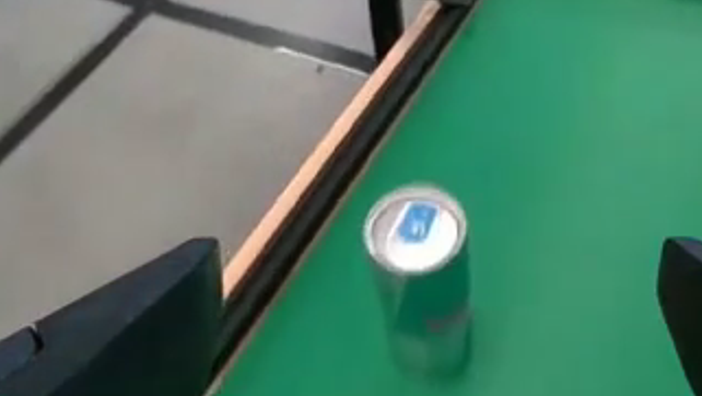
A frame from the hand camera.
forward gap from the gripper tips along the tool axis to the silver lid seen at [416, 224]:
22.9 centimetres
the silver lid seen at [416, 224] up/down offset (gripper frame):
down 10.5 centimetres
